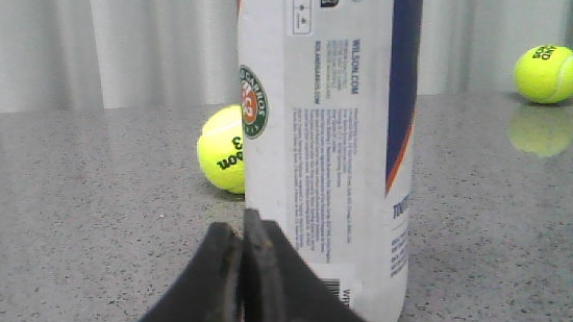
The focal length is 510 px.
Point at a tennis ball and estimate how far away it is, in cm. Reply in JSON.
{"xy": [544, 70], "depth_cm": 55.7}
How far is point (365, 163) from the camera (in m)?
0.197
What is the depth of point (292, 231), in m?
0.207
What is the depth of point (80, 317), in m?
0.267
